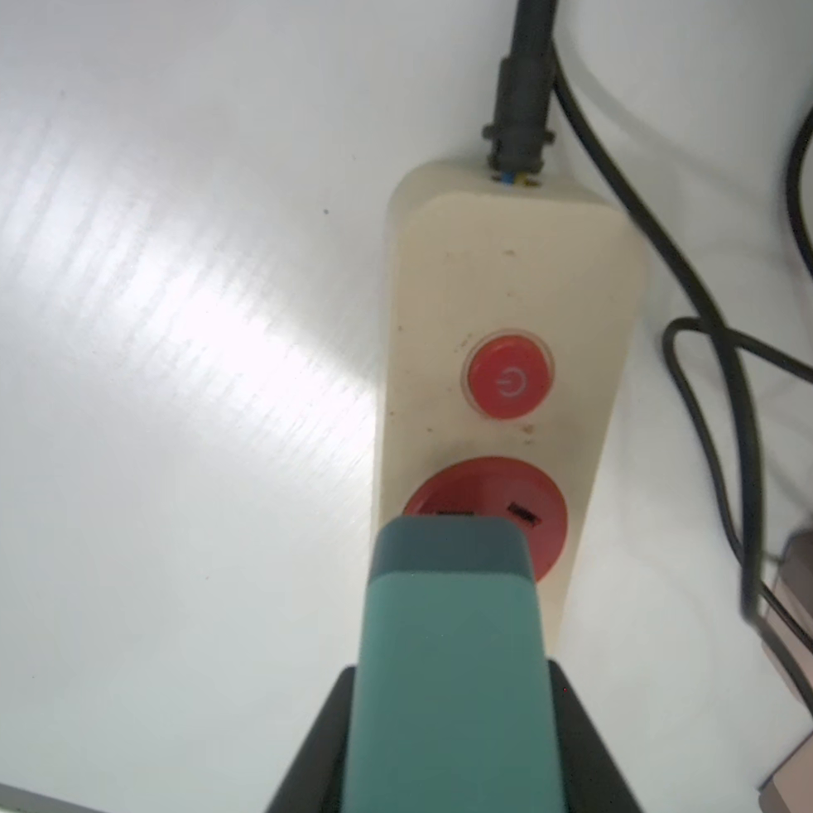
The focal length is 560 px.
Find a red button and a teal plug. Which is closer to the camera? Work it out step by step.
Red button: pixel (509, 366), depth ≈ 9.4 cm
Teal plug: pixel (454, 805), depth ≈ 6.1 cm
Comparison: 6.1 < 9.4
Closer to the camera: teal plug
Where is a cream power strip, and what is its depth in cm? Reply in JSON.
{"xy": [514, 262], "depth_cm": 8.7}
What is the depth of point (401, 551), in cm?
8.4
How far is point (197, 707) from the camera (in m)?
0.167
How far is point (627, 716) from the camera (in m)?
0.200
